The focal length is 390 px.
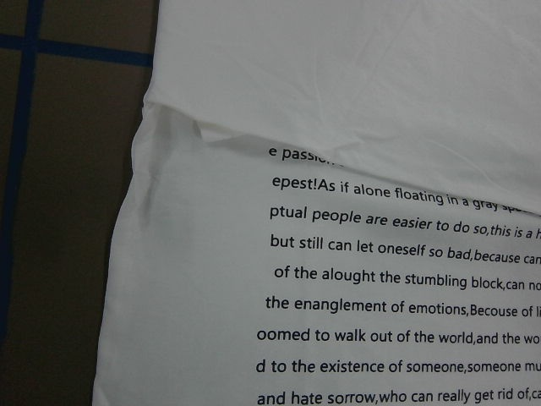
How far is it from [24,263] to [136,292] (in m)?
0.07

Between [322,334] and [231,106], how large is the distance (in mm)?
179

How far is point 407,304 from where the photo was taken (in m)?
0.30

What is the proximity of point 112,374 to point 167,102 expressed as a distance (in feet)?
0.61

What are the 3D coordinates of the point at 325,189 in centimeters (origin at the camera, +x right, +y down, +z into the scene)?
(4.1, -1.2, 29.6)

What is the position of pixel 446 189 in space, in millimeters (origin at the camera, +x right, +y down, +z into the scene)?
(143, -13, 320)

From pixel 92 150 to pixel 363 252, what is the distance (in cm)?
20.9

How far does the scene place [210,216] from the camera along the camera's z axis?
0.911ft

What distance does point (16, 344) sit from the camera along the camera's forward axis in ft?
0.82

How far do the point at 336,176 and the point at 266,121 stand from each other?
0.07 metres

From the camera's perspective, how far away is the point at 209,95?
28.5 cm

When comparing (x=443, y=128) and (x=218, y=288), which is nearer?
(x=218, y=288)

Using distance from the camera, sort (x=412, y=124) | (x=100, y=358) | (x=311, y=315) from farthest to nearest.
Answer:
1. (x=412, y=124)
2. (x=311, y=315)
3. (x=100, y=358)

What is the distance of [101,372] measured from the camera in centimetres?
25.6

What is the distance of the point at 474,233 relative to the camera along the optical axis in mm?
321

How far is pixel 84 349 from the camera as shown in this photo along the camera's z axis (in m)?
0.26

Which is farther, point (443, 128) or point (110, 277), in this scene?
point (443, 128)

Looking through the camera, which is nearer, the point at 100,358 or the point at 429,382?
the point at 100,358

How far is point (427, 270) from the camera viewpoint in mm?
308

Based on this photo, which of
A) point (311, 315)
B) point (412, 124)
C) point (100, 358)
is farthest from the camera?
point (412, 124)

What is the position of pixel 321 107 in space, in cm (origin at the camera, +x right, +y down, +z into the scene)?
(3.9, -7.5, 30.2)

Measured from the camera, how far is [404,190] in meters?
0.31

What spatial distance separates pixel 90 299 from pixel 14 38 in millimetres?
183
